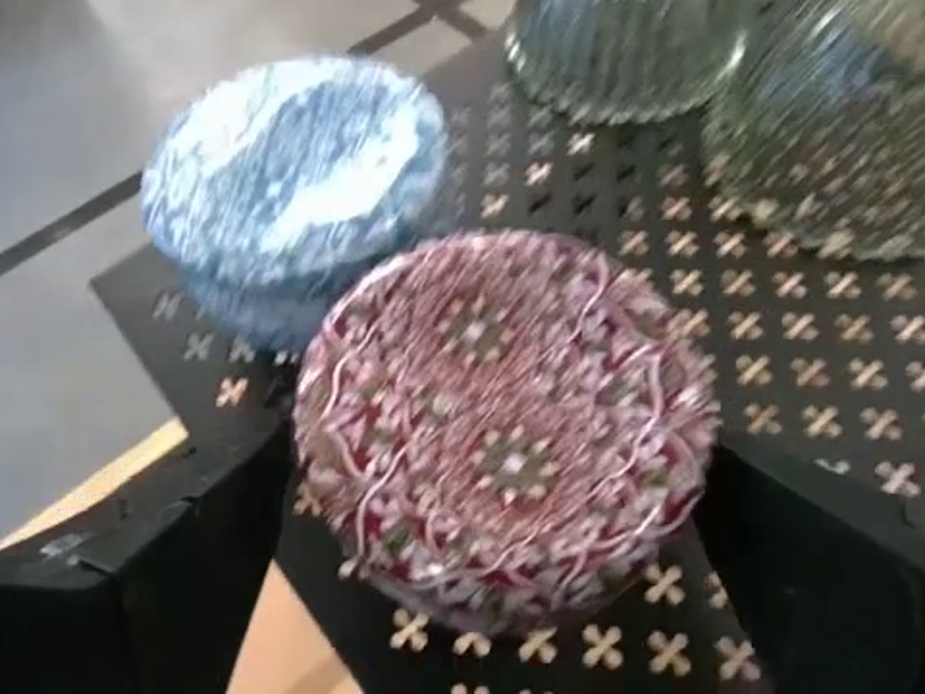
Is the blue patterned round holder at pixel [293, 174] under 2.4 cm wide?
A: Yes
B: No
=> B
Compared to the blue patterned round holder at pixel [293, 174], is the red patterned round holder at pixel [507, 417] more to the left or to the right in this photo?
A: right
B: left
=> A
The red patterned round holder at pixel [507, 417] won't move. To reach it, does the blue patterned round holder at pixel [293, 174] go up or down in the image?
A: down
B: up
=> A
